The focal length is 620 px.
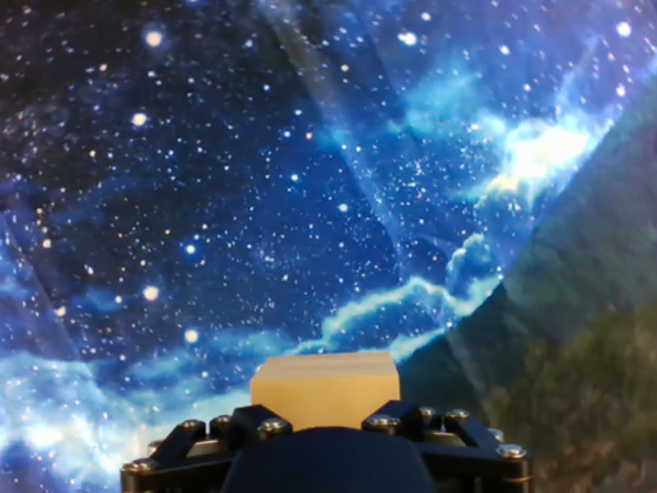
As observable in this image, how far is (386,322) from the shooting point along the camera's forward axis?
412mm

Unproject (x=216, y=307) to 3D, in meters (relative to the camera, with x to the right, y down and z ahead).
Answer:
(-0.074, 0.041, 0.411)

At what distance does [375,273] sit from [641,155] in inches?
7.65

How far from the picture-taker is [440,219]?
0.414 metres

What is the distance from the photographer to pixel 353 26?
416 millimetres

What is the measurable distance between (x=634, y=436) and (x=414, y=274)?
0.599 ft

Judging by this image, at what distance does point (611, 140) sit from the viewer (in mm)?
415

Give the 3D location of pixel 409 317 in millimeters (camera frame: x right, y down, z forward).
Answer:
(55, 47, 412)

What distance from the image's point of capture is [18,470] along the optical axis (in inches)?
16.02

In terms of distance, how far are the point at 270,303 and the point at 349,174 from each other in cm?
10.1

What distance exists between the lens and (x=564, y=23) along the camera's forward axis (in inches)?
16.39

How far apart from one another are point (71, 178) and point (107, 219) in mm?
36

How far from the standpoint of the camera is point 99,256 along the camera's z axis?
41.1cm

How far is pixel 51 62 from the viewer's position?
0.414 m

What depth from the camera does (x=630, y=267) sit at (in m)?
0.414

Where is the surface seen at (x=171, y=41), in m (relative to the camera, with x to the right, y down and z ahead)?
(-0.104, -0.136, 0.415)

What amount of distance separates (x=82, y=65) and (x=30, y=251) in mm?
128

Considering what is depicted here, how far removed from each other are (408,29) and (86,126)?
22.3 cm
